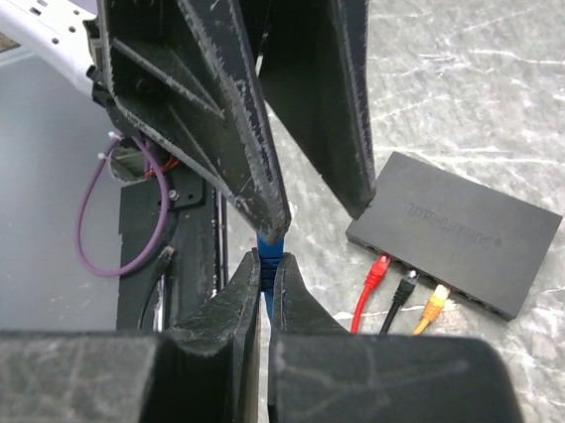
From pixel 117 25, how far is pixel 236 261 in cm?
32.3

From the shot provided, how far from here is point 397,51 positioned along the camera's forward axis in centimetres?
47.4

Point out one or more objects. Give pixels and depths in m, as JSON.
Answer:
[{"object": "black box", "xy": [456, 230], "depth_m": 0.348}]

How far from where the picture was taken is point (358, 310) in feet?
1.168

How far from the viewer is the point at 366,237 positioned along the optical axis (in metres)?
0.368

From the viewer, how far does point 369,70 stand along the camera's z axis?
47.4 cm

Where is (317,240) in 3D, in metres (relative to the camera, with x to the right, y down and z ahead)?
(0.036, 0.030, 0.407)

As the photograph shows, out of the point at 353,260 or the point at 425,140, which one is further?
the point at 425,140

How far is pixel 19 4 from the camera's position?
33.3cm

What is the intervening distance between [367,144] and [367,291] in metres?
0.258

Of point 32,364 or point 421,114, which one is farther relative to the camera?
point 421,114

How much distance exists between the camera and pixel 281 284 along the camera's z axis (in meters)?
0.107

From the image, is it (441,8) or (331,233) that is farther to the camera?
(441,8)

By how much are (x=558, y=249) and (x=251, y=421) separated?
0.365 m

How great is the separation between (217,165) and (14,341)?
0.309ft

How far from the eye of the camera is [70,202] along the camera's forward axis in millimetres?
515

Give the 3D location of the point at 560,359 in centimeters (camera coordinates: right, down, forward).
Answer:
(22.5, 12.0, 31.1)

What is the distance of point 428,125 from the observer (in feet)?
1.391
